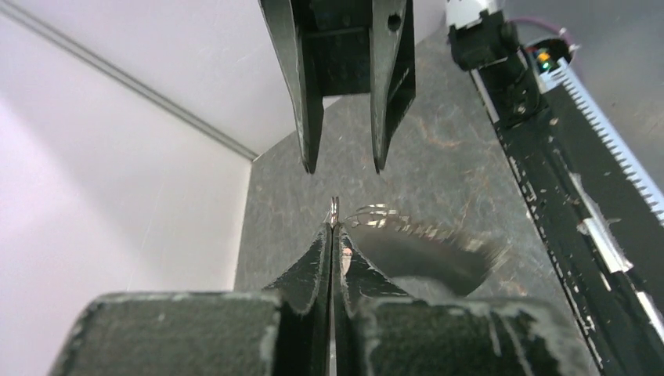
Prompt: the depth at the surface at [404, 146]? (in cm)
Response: 68.6 centimetres

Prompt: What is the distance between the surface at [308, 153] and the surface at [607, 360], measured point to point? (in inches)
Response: 15.4 inches

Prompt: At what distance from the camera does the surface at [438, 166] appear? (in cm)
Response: 60.9 centimetres

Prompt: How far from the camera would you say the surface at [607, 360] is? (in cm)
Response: 35.1 centimetres

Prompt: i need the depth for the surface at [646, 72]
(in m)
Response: 0.446 metres

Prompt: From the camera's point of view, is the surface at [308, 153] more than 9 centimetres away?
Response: yes

